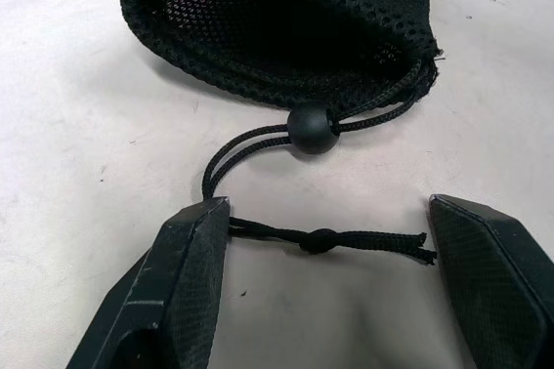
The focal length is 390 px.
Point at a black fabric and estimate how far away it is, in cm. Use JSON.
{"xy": [243, 28], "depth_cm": 12.8}
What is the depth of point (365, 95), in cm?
12.2
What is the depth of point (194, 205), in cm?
10.2
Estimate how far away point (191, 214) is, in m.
0.090
